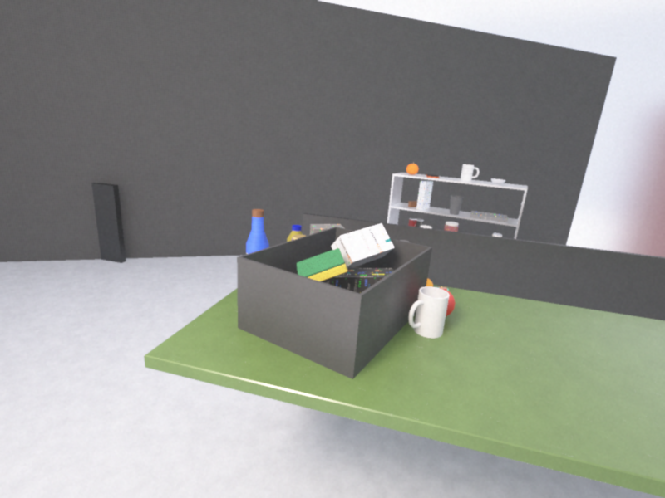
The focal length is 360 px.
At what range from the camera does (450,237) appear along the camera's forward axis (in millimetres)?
1413

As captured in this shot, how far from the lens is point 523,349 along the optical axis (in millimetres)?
814

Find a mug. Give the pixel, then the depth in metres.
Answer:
(430, 312), 0.819 metres

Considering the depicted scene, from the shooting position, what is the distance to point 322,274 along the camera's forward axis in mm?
809

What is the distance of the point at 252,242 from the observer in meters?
0.954

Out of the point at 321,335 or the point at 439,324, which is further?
the point at 439,324

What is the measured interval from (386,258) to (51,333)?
230.2 cm

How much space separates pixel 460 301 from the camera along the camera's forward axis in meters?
1.045

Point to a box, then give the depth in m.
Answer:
(363,246), 0.902 m

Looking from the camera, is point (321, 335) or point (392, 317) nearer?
point (321, 335)

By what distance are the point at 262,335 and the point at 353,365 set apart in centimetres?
22.5

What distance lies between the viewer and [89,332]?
2274 millimetres

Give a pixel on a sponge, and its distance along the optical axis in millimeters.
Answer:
(322, 266), 817 millimeters

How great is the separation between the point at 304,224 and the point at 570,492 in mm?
1512

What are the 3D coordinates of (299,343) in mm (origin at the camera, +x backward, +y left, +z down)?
(-724, 66, 189)

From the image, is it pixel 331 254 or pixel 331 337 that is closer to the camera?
pixel 331 337

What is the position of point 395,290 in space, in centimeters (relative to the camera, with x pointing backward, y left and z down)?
(-76.9, -13.4, 8.9)

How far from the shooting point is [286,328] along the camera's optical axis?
73.6 cm

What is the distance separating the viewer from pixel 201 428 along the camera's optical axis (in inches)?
63.14

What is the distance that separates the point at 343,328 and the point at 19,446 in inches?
64.67
